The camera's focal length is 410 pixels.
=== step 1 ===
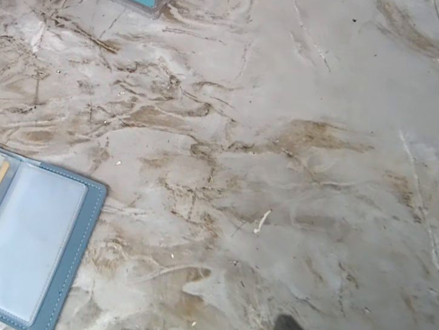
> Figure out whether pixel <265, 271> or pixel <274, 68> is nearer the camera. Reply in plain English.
Pretty sure it's pixel <265, 271>.
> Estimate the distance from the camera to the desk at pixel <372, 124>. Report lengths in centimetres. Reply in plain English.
Roughly 32.7 cm.
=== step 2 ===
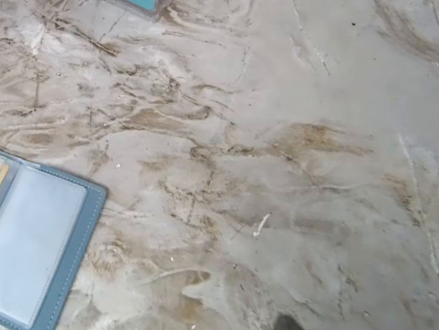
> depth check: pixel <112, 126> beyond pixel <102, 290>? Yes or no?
yes
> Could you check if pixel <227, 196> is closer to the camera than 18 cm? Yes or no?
no
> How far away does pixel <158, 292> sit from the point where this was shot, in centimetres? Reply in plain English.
The depth is 27.8 cm.
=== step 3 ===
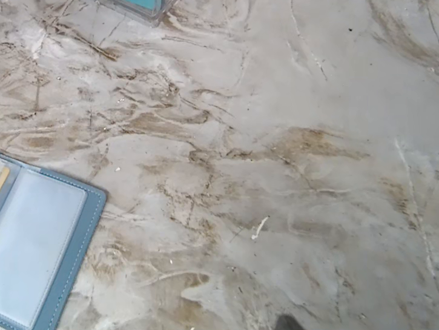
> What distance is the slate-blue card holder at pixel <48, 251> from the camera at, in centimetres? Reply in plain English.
The camera is 27.8 cm from the slate-blue card holder at pixel <48, 251>.
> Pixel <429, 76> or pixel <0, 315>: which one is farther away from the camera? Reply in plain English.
Pixel <429, 76> is more distant.
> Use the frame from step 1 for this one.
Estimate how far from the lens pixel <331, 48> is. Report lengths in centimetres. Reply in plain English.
I'd estimate 35.0 cm.
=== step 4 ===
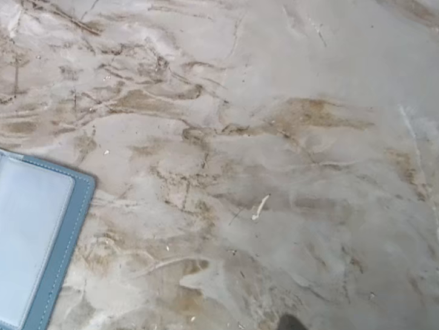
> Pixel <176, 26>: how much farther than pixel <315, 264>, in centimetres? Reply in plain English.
Depth difference is 5.0 cm.
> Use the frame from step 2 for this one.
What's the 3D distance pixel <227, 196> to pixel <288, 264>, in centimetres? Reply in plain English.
The distance is about 5.5 cm.
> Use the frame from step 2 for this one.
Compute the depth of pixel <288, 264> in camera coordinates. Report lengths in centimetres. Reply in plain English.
I'd say 29.0 cm.
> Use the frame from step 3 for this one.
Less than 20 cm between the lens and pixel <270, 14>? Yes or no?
no
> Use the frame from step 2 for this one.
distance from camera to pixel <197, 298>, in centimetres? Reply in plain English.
Depth: 27.9 cm.
